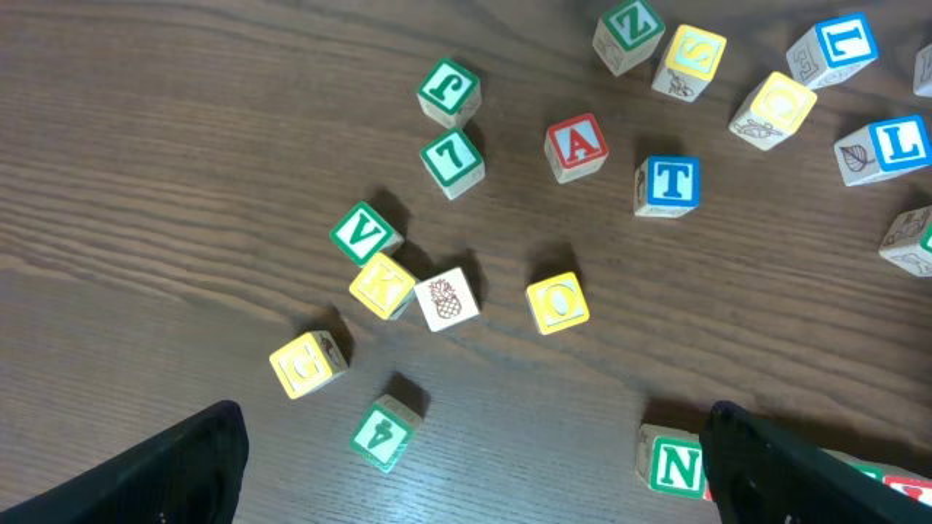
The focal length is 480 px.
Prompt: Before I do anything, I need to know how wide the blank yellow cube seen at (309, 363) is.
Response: 3.9 cm

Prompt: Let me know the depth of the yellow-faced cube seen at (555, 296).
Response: 27.5 cm

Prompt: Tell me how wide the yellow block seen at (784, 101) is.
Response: 3.0 cm

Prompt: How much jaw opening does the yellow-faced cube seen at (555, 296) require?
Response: 3.1 cm

